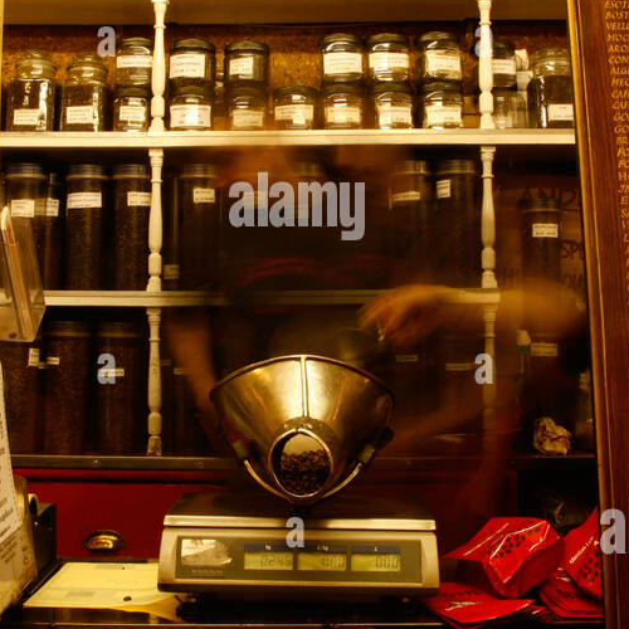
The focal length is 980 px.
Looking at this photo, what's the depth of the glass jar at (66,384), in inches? That's 76in.
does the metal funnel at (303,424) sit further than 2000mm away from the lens no
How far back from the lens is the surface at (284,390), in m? Its depth is about 1.19m.
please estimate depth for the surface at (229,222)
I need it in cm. Approximately 198cm.
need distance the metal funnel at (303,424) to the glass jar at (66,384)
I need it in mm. Approximately 916mm.
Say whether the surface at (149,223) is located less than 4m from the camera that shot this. yes
